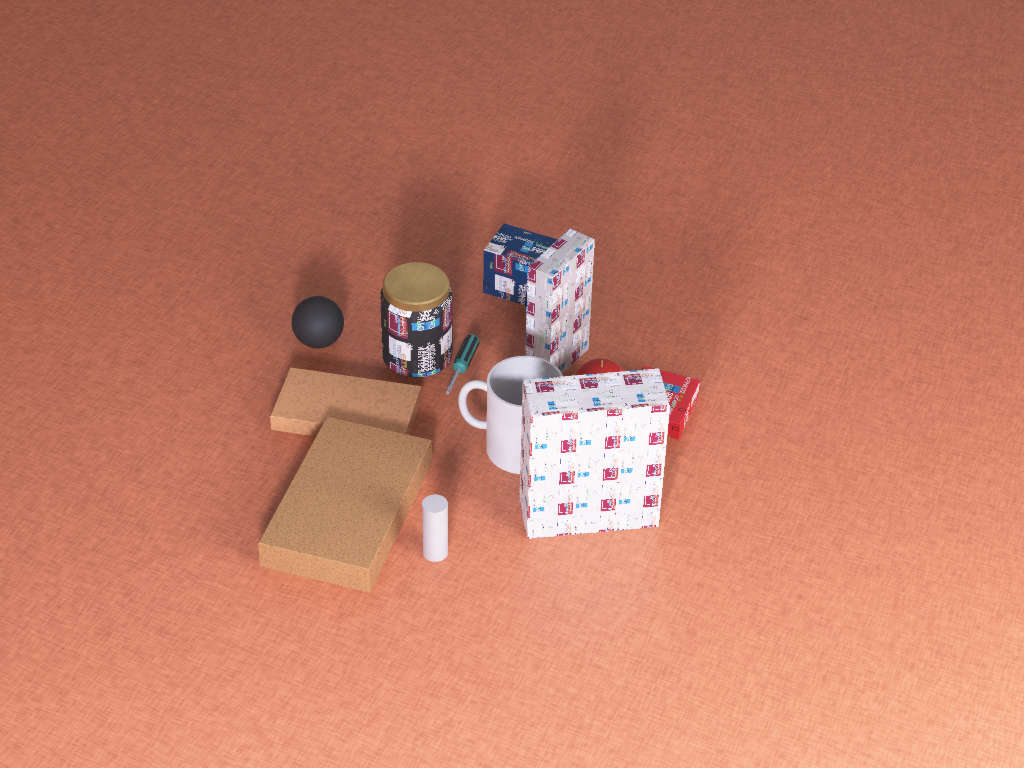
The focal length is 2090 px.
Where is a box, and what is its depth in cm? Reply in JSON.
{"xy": [560, 301], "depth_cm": 254.3}
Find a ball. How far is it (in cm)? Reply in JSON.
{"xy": [317, 322], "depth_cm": 262.1}
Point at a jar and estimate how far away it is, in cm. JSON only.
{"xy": [416, 319], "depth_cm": 255.8}
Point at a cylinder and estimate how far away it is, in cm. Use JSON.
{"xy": [435, 527], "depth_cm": 235.9}
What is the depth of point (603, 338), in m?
2.69
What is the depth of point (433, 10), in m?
3.26
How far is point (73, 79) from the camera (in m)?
3.10
